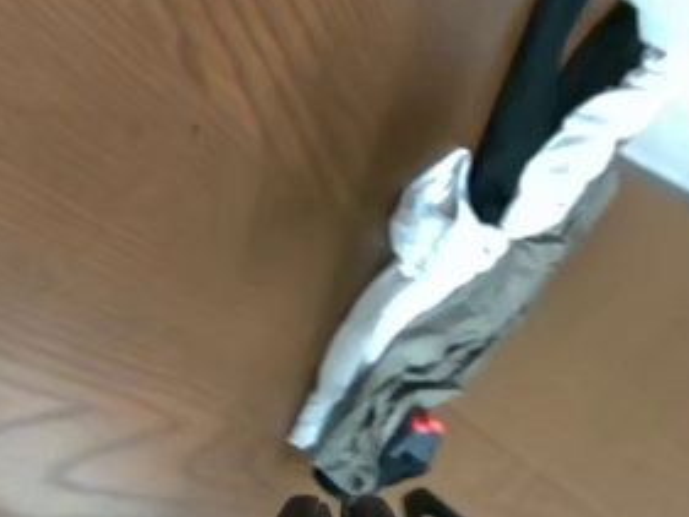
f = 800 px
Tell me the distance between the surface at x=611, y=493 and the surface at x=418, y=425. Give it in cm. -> ~39.6 centimeters
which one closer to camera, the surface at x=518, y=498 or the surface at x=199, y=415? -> the surface at x=199, y=415
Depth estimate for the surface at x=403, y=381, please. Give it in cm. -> ~77.4 centimeters
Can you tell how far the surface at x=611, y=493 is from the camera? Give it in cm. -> ~104.6 centimeters
